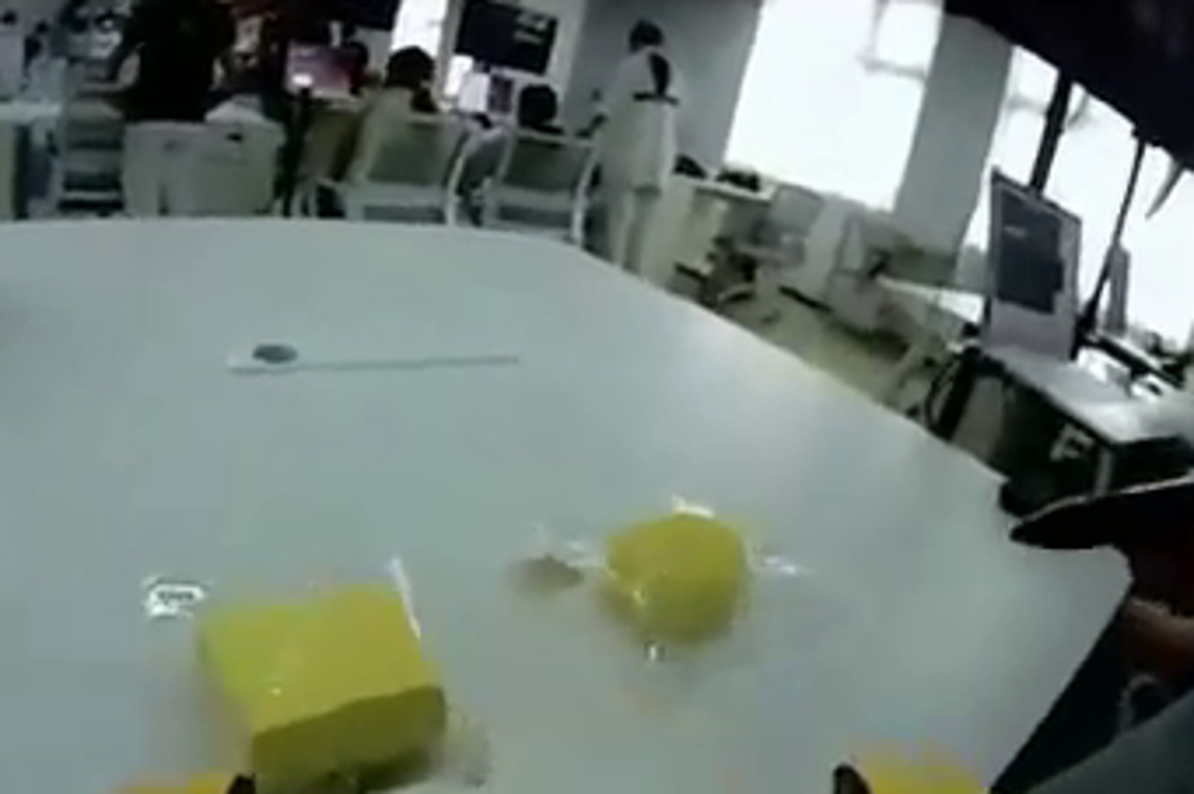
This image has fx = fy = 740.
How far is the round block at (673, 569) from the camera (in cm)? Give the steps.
Real size ≈ 7.7 cm
Edges: (648, 518), (708, 637)
Size in the image = √((708 − 648)² + (637 − 518)²) = 133 px
Depth = focal length × real size ÷ size in the image = 740 × 7.7 ÷ 133 = 42.8 cm
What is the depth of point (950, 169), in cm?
423.8
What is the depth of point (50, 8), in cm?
418.1
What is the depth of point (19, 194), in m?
2.473
